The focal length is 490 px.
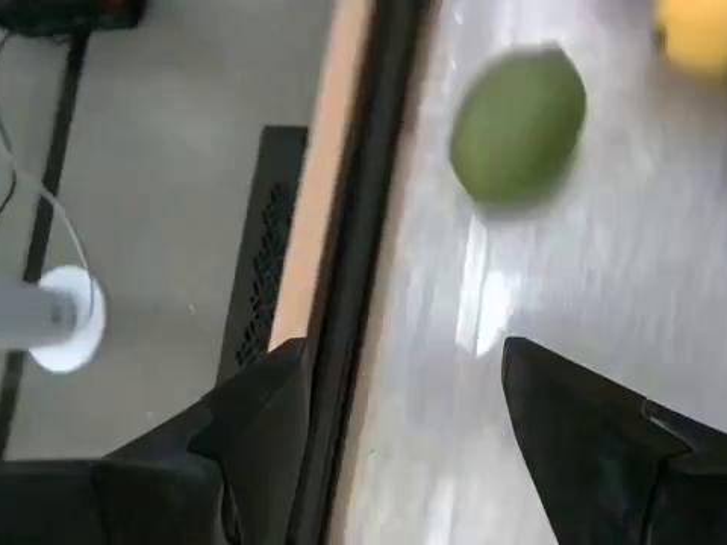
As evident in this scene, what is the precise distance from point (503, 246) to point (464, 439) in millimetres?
81

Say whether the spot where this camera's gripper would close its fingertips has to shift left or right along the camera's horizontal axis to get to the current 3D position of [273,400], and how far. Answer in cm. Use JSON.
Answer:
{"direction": "left", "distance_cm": 2.3}

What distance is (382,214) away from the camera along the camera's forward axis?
222mm

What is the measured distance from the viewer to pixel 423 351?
0.209 m

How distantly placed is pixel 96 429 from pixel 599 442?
1490 millimetres

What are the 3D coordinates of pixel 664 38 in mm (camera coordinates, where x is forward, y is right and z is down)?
(169, 104, -81)

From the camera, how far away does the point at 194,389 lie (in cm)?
122.0

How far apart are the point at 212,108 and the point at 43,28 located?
67.1cm

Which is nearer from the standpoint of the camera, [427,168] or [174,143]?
[427,168]

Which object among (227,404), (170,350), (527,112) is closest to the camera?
(227,404)

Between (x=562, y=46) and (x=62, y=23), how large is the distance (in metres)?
1.712

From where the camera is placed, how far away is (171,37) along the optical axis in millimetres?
1388

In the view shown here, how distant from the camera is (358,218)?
211 mm

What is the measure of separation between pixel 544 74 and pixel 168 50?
1.469 m

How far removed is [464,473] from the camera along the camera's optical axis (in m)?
0.197

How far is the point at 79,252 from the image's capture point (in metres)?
1.386

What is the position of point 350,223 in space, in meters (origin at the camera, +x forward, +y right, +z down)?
(0.213, -0.006, -0.021)

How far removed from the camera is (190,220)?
1.288 meters

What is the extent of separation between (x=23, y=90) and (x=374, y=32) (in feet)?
5.846

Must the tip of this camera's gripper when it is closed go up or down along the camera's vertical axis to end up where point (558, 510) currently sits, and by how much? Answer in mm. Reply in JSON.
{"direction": "down", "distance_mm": 20}

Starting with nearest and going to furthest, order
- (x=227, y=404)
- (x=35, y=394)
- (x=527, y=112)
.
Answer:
1. (x=227, y=404)
2. (x=527, y=112)
3. (x=35, y=394)

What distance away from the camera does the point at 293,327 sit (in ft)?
0.709

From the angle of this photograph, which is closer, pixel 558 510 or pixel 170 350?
pixel 558 510

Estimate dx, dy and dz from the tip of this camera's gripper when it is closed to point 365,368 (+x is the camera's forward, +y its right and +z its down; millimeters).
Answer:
(106, -9, 22)

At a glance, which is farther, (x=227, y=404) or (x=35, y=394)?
(x=35, y=394)

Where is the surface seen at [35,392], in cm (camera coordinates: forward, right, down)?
(137.6, -93.5, 34.3)

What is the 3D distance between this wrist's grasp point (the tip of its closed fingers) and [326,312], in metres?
0.105
